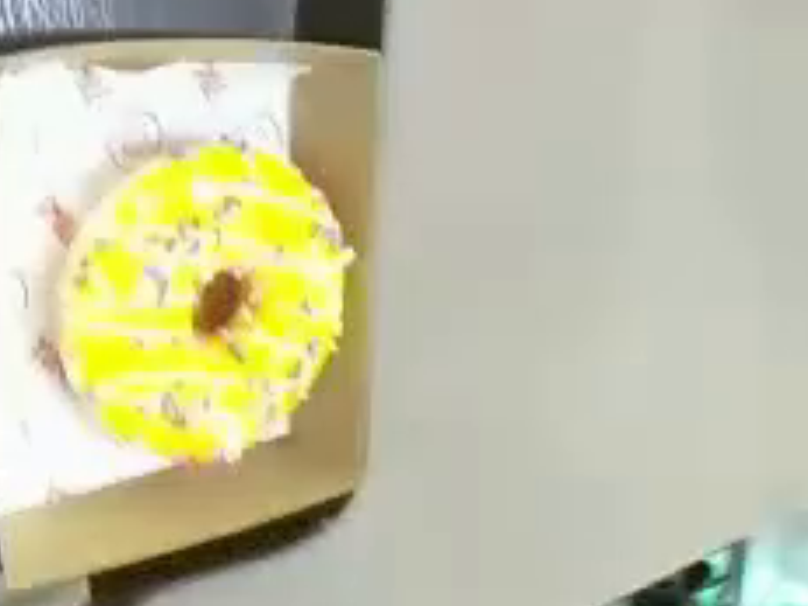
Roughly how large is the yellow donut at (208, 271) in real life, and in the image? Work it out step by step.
True span ≈ 9.1 cm
Edges: (180, 455), (224, 147)
Span in pixels = √((224 - 180)² + (455 - 147)²) = 311 px
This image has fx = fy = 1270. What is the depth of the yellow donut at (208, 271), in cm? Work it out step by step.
Distance from the camera = focal length · true span / span in pixels = 1270 · 9.1 / 311 = 37.2 cm
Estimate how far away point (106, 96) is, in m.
0.332
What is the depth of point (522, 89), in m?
0.491
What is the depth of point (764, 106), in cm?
62.5
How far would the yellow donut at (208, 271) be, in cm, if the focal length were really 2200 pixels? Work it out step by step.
Distance from the camera = focal length · true span / span in pixels = 2200 · 9.1 / 311 = 64.4 cm
